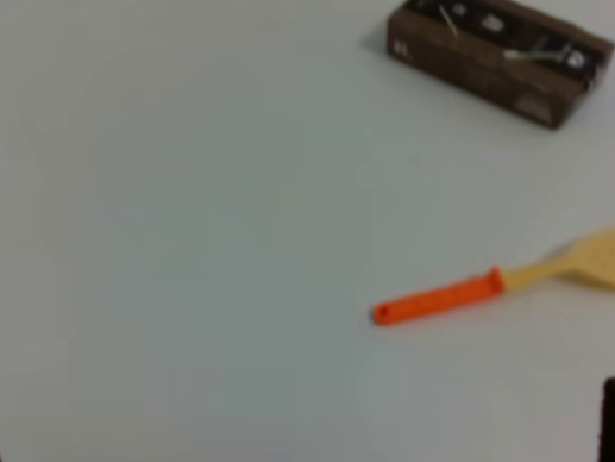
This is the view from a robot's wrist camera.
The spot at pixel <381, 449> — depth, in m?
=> 0.39
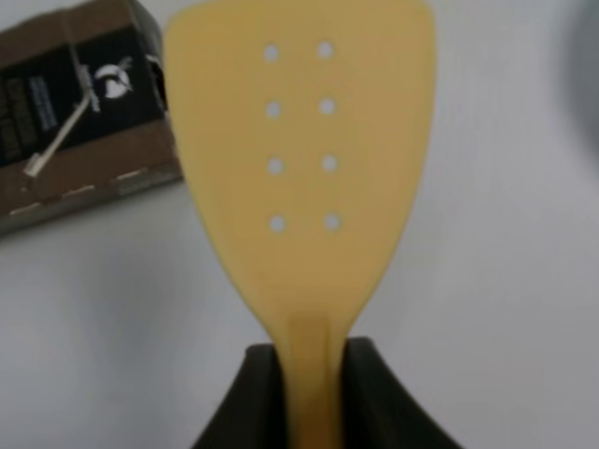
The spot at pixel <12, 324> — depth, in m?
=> 0.29
